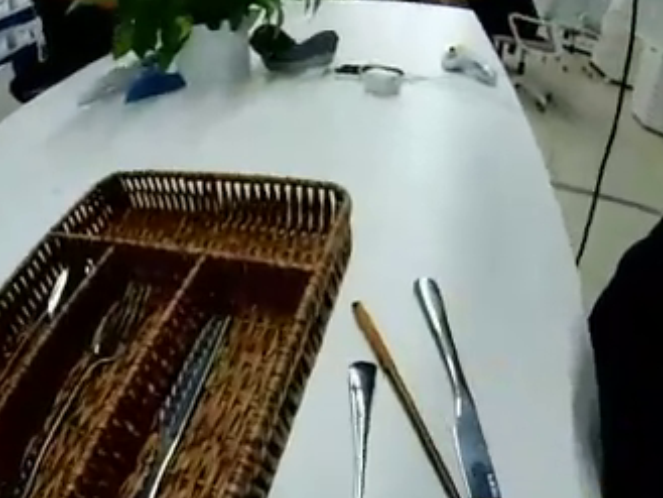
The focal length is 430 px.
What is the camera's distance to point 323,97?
2.083 ft

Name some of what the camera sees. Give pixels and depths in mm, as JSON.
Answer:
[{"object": "chopstick", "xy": [406, 402], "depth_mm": 242}, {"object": "silver spoon", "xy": [49, 299], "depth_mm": 308}, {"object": "brown woven wicker cutlery tray", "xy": [275, 220], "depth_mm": 371}, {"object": "silver fork", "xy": [93, 351], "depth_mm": 271}, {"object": "silver table knife", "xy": [464, 402], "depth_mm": 243}, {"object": "white table", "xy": [456, 140], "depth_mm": 518}]

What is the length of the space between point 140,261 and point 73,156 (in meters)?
0.38

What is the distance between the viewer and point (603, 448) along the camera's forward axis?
0.705ft

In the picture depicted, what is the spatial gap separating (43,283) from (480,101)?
64.9cm

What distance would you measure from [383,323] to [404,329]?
1.5 cm

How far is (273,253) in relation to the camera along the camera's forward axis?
0.35 m

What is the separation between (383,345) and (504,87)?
2.096ft

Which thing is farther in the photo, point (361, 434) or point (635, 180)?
point (635, 180)

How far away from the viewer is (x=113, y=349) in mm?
271

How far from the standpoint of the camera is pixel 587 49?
360.1 centimetres

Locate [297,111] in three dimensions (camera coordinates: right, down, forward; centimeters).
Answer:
(-4.5, -19.9, 59.2)

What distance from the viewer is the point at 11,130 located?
2.487 ft

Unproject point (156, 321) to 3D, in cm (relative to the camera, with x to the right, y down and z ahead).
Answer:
(-12.9, 5.0, 29.1)

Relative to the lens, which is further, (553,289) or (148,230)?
(148,230)

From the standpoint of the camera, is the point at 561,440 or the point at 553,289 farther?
the point at 553,289

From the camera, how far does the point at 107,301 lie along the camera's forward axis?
297 millimetres

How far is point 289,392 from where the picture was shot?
0.23m
